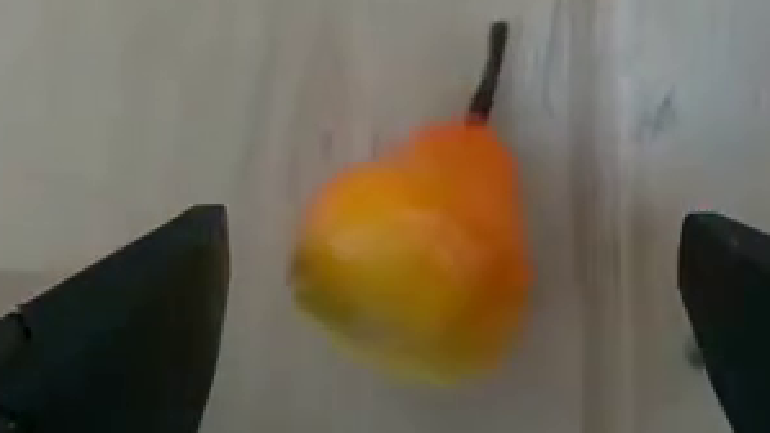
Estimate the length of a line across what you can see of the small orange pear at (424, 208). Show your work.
Actual span ≈ 2.9 cm
Opposite edges: (306, 220), (519, 199)
Span in pixels = √((519 - 306)² + (220 - 199)²) = 214 px
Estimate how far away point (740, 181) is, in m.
0.122
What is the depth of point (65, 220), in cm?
13.1
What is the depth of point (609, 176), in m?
0.124
